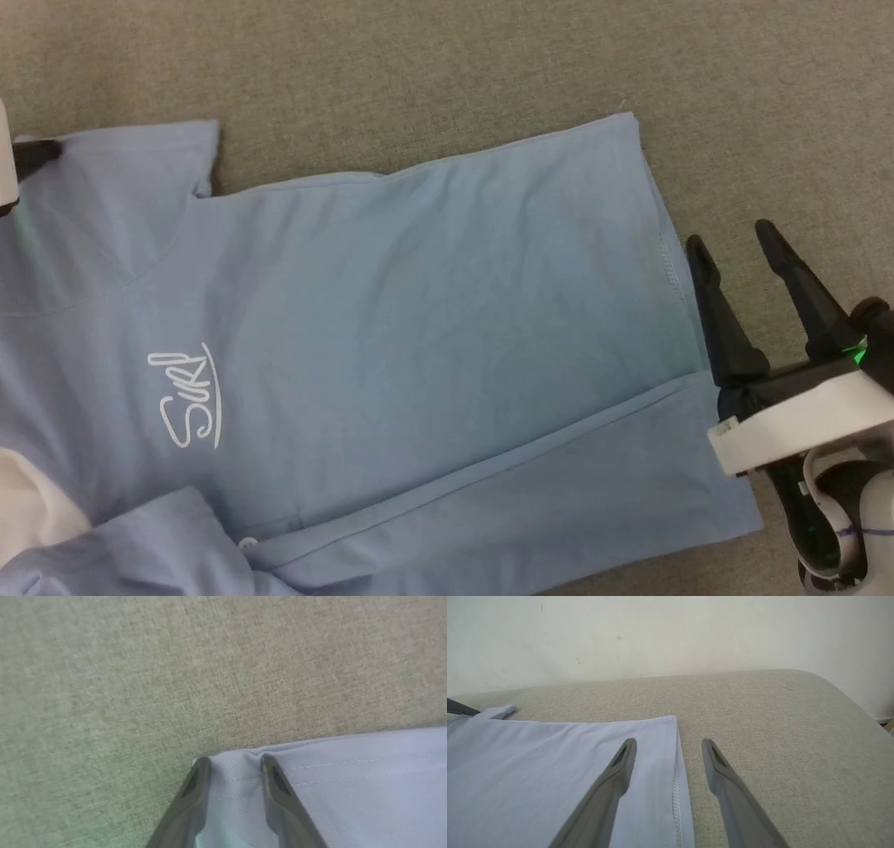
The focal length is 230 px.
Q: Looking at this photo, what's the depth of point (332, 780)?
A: Point (332, 780) lies at roughly 3.7 inches from the camera.
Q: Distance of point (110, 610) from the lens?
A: The depth of point (110, 610) is 3.5 inches.
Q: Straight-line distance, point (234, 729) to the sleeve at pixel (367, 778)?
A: Point (234, 729) and the sleeve at pixel (367, 778) sit about 2.4 inches from each other.
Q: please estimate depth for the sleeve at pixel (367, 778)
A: The sleeve at pixel (367, 778) appears at a camera distance of 3.7 inches.
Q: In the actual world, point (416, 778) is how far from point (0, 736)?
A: The estimated distance from point (0, 736) to point (416, 778) is 6.6 inches.
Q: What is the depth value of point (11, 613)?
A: Point (11, 613) lies at roughly 3.5 inches from the camera.
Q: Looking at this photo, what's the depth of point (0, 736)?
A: Measured from the camera, point (0, 736) is 3.4 inches away.
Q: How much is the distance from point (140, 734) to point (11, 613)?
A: A string stretched from point (140, 734) to point (11, 613) would measure 2.5 inches.
